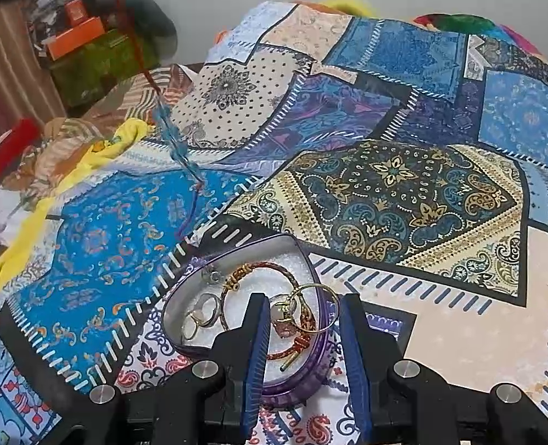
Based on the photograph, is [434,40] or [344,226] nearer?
[344,226]

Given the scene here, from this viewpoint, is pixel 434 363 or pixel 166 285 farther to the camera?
pixel 166 285

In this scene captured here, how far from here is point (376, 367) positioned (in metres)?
0.08

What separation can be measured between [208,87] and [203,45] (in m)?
1.21

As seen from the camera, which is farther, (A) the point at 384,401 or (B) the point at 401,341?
(B) the point at 401,341

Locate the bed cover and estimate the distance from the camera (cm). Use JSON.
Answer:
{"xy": [398, 192], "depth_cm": 25.4}

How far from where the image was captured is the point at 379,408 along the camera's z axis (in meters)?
0.07

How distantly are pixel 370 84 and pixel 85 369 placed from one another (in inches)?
22.00

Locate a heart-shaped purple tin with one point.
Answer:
[200,264]

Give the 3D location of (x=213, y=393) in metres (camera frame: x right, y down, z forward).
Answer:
(-0.015, 0.040, 0.073)

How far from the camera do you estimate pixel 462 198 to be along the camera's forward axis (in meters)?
0.24

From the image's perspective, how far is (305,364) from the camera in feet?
0.53

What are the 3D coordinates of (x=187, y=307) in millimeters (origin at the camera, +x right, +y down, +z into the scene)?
(-55, 54, 207)

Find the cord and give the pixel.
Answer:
(156, 99)

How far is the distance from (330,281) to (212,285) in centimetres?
7.9

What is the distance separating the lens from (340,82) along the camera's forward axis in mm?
537

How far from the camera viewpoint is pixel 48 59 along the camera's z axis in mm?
1307

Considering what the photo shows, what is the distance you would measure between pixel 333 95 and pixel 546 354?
1.568ft

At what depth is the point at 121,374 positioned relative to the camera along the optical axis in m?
0.21

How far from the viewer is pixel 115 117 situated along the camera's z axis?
99.5 cm
